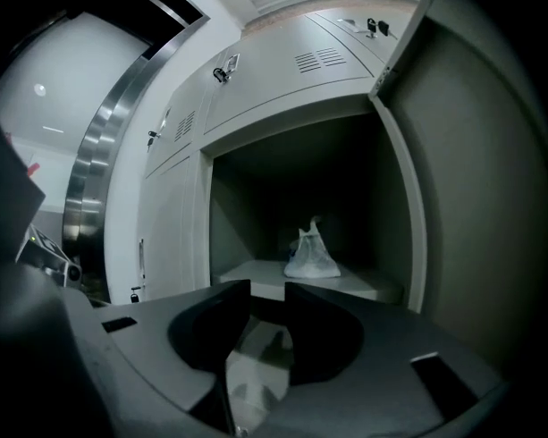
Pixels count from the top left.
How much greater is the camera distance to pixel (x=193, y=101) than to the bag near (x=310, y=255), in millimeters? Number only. 35
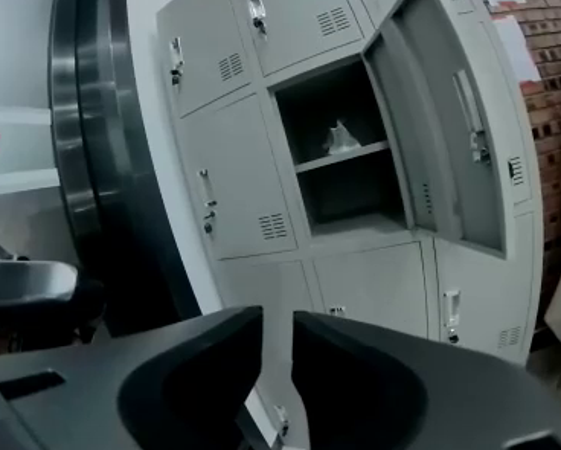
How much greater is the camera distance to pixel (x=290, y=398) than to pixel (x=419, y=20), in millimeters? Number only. 540
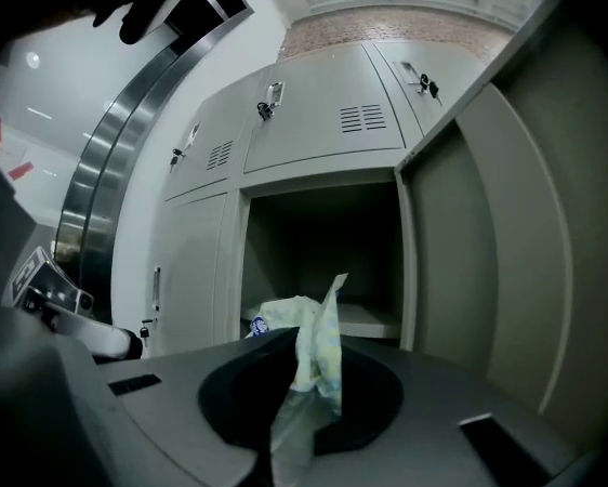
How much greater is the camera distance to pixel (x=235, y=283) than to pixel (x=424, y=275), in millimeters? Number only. 100
